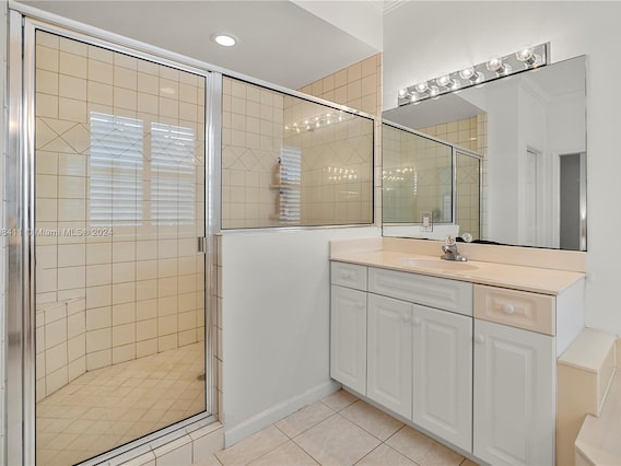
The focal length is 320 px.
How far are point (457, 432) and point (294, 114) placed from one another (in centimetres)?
190

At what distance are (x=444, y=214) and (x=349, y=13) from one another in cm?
146

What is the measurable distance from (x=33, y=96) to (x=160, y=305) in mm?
1075

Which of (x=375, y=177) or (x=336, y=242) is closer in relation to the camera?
(x=336, y=242)

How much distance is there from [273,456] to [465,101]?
7.15ft

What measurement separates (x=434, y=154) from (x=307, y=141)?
832 millimetres

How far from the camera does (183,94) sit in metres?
1.63

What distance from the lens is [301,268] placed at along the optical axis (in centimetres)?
188

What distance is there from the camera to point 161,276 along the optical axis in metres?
1.78

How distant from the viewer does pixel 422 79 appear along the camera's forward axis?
6.98 ft

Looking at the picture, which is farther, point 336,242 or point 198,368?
point 336,242

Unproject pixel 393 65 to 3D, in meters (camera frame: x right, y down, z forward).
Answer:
(0.59, -1.19, 2.29)

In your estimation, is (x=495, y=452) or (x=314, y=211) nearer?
(x=495, y=452)

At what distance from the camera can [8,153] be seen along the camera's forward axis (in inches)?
44.8

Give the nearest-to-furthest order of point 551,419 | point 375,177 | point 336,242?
point 551,419
point 336,242
point 375,177

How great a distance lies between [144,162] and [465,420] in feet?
6.06

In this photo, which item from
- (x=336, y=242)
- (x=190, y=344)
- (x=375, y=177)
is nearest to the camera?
(x=190, y=344)

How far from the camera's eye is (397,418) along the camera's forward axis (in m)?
1.75

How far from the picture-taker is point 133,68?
1.51 metres

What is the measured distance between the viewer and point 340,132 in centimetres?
230

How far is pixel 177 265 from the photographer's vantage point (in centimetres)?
172

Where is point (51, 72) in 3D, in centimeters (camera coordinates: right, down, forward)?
(-102, -63, 132)

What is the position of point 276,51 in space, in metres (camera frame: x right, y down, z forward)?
(-0.25, -1.32, 2.38)
